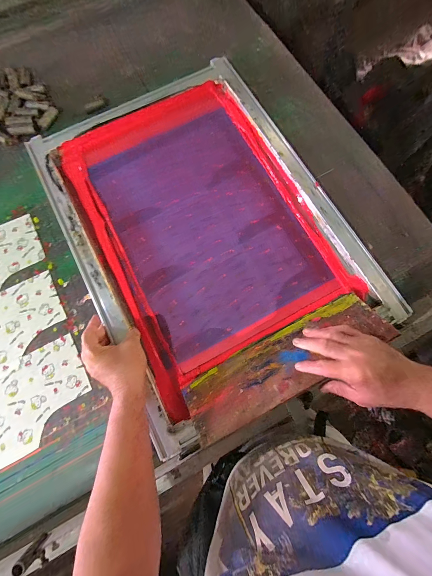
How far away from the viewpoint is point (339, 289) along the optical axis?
505 millimetres

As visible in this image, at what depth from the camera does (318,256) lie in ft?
1.724

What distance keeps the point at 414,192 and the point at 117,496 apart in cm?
190.2

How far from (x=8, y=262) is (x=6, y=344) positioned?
179 mm

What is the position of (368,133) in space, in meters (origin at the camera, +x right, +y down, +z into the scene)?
(0.889, -0.901, 1.426)

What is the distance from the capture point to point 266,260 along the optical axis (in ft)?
1.724

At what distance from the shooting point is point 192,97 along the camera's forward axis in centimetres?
63.8

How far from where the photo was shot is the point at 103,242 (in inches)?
21.28

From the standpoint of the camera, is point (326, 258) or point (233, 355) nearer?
point (233, 355)

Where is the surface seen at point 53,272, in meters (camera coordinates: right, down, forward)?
(-0.349, -0.032, 0.526)

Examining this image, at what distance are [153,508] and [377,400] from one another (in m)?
0.342

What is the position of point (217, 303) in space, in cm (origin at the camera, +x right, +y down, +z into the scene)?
(0.4, 3.3, 50.2)

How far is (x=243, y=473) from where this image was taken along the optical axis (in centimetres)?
38.6

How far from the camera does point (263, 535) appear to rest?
28.4 cm

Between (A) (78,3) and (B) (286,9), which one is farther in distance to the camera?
(B) (286,9)

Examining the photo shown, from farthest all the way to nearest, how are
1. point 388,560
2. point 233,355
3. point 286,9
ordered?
point 286,9
point 233,355
point 388,560

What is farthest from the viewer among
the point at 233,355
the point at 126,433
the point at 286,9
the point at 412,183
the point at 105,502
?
the point at 286,9

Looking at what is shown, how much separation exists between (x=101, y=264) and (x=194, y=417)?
13.76 inches

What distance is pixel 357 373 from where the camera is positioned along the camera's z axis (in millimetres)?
344

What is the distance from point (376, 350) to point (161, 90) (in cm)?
77.6

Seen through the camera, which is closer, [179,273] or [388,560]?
[388,560]

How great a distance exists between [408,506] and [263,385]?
0.700 ft

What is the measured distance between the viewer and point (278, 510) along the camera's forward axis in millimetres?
291
